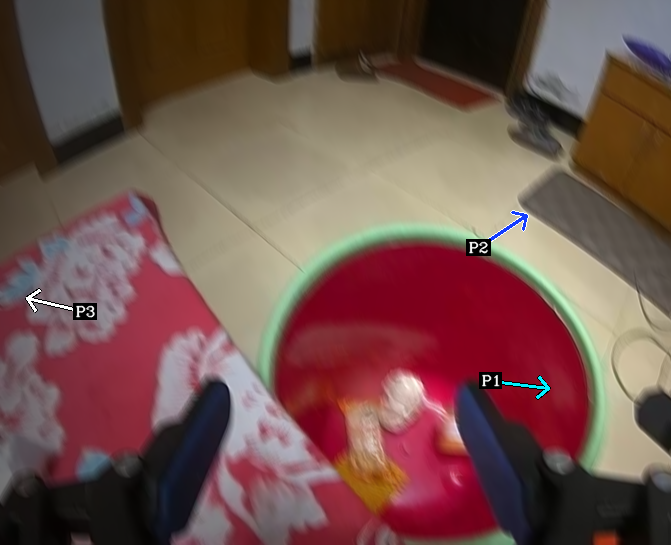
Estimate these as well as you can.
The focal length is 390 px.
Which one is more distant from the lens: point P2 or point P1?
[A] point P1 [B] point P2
B
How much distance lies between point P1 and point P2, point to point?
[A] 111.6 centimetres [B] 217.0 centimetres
A
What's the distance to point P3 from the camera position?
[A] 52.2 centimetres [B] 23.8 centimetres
B
